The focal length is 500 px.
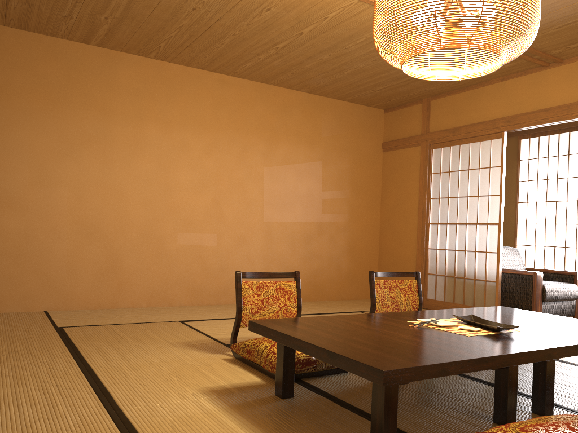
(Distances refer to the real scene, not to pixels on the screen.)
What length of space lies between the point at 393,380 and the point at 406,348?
35 cm

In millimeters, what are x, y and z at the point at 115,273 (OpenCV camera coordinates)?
(-1680, 459, 4861)

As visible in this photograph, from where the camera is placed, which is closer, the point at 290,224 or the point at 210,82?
the point at 210,82

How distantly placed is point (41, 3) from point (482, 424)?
4.15 m

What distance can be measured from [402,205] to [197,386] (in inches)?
169

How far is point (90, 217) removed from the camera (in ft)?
15.5

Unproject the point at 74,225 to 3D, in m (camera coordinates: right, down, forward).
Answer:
(-2.00, -0.01, 4.66)

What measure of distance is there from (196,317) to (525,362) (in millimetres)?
3098

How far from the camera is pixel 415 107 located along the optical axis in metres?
6.14

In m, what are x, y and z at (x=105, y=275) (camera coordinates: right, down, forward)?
(-1.77, 0.47, 4.81)

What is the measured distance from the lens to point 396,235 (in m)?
6.32

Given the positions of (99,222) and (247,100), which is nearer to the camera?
(99,222)

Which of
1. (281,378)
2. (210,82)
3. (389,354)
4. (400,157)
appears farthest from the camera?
(400,157)

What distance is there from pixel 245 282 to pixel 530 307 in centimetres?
336

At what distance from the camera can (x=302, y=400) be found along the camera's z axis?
7.88 ft

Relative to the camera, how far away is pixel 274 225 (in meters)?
5.77

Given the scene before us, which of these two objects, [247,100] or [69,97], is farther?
[247,100]

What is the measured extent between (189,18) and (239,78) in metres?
1.52

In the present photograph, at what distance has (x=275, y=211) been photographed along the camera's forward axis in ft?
19.0

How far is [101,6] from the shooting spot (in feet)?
12.7

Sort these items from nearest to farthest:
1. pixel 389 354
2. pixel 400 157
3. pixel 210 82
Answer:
pixel 389 354 → pixel 210 82 → pixel 400 157

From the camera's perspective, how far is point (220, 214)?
542cm

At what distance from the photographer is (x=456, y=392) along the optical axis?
263 centimetres
